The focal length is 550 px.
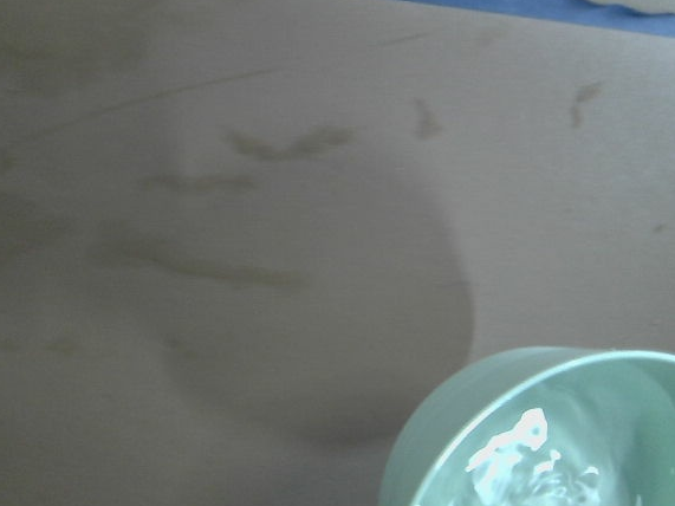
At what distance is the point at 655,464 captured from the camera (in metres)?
0.18

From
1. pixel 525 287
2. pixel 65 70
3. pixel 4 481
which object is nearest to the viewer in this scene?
pixel 65 70

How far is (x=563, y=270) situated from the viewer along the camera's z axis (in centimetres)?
24.3

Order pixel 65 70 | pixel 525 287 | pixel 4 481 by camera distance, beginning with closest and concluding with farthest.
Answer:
pixel 65 70
pixel 4 481
pixel 525 287

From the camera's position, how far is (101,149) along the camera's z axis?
0.18 m

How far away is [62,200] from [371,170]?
4.25 inches

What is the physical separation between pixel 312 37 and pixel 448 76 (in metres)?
0.05

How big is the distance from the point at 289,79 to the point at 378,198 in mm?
55

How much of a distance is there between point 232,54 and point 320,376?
0.12 m

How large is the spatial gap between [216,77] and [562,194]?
149mm

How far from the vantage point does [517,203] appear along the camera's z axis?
230 millimetres

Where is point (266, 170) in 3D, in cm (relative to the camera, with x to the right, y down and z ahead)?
(-2.5, -3.0, 19.9)

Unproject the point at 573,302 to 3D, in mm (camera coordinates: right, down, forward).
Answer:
(108, 22, 248)

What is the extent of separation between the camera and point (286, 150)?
0.20m

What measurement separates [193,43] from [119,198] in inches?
2.25

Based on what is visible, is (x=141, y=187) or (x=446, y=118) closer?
(x=141, y=187)

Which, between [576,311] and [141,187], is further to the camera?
[576,311]

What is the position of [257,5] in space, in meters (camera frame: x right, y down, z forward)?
(-0.027, -0.083, 0.187)

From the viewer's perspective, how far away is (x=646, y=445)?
180mm

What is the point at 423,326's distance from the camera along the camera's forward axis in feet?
0.75

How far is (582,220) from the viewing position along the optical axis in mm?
240

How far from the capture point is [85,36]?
17.5cm

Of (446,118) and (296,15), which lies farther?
(446,118)
